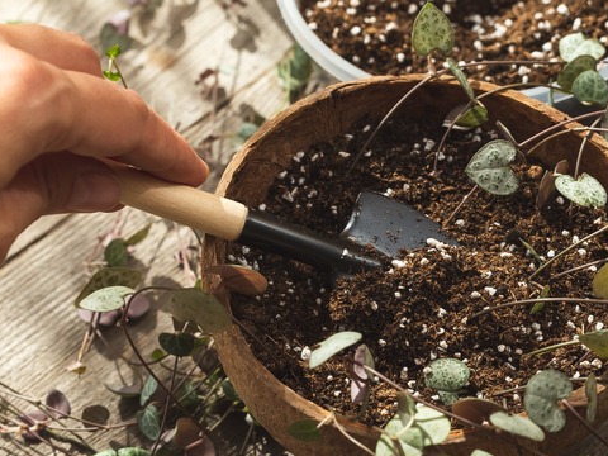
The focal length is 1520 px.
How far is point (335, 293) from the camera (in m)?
0.43
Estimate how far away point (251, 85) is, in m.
0.52
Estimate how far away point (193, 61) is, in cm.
52.5
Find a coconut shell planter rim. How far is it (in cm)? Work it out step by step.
Position in the image: (335, 122)
Endpoints: (266, 430), (544, 107)
Apparent size = √((544 − 266)² + (430 − 107)²) = 426 px
Physical size ≈ 12.0 cm
Distance = focal length × physical size / apparent size = 1520 × 12.0 / 426 = 42.8 cm
